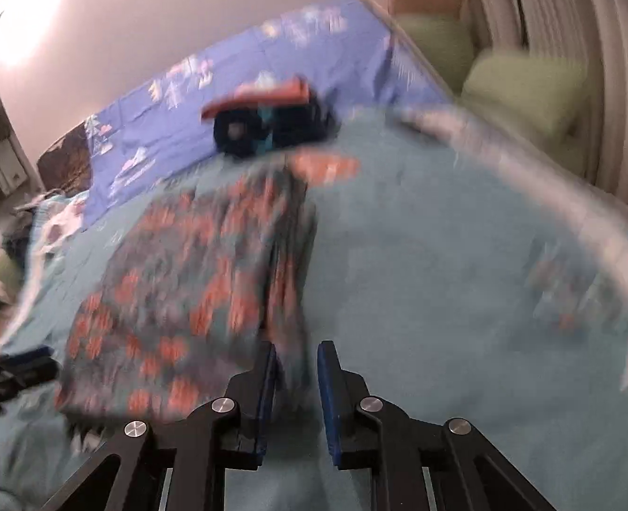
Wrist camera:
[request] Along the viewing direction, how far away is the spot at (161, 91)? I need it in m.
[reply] ~1.046m
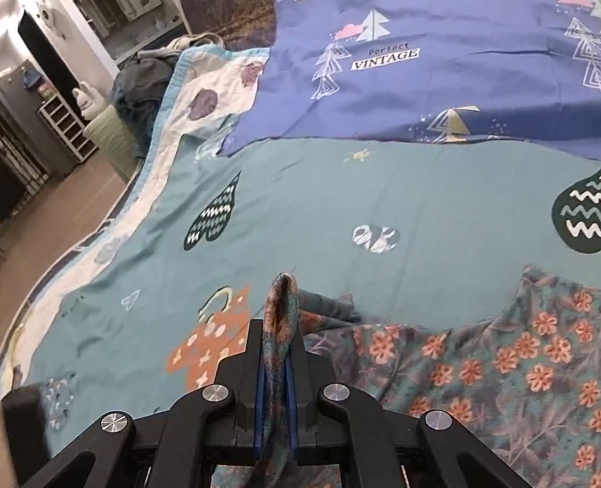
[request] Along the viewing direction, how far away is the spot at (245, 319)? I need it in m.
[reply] ~0.317m
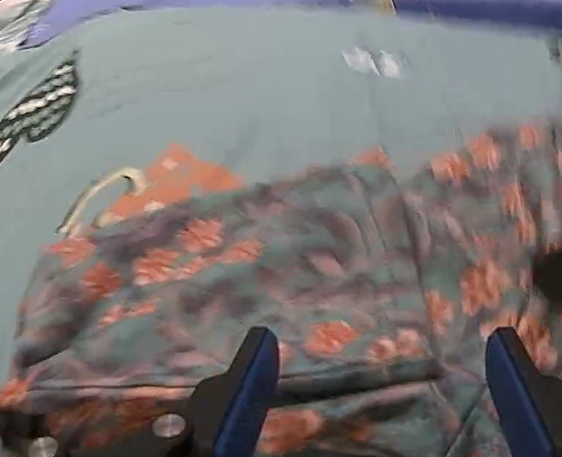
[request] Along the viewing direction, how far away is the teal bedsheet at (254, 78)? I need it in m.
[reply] ~0.308m
